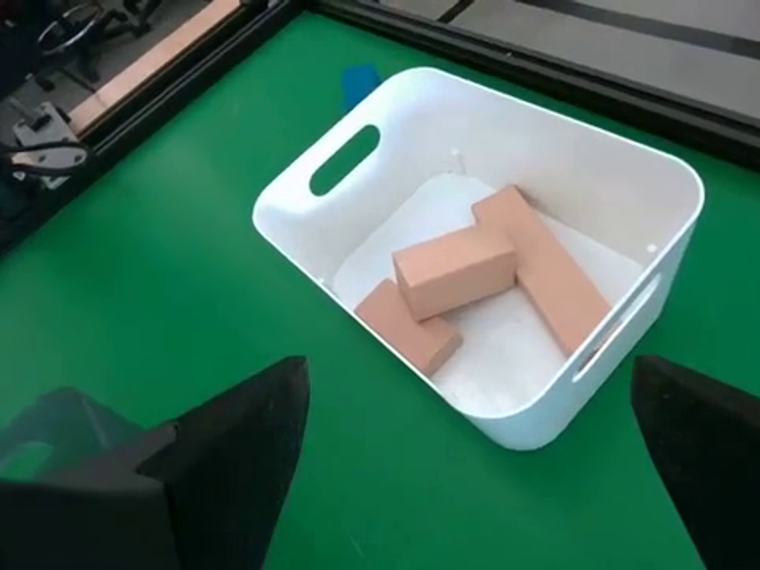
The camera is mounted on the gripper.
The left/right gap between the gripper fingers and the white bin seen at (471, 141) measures 22mm to the right.
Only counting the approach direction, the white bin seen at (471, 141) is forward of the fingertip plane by 235mm.
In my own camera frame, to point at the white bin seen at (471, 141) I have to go up.
